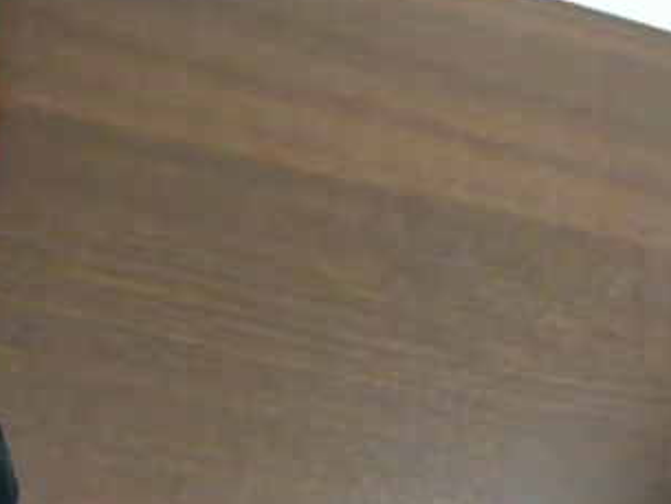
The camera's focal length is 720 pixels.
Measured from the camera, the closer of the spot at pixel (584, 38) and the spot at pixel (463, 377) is the spot at pixel (463, 377).
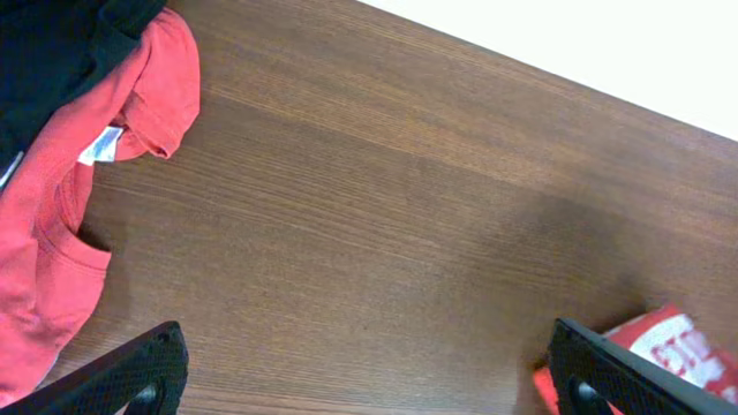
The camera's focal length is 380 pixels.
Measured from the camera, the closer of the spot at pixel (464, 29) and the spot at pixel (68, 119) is the spot at pixel (68, 119).
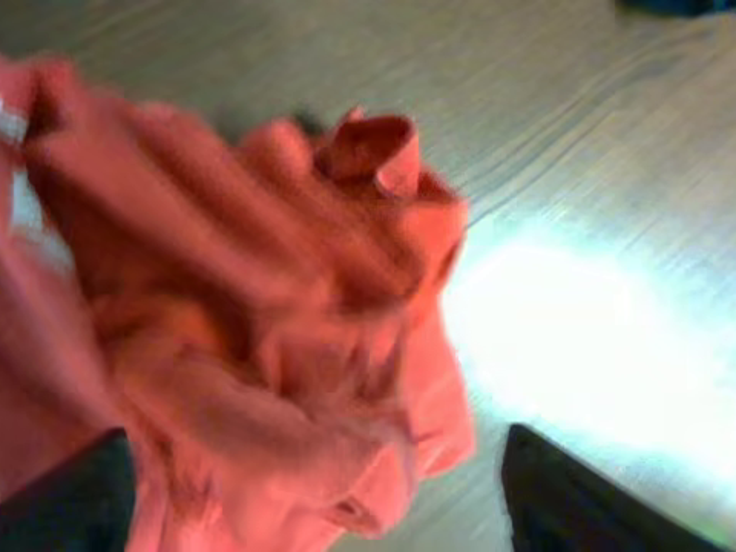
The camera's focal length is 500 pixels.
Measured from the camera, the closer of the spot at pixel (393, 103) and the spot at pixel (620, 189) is the spot at pixel (393, 103).
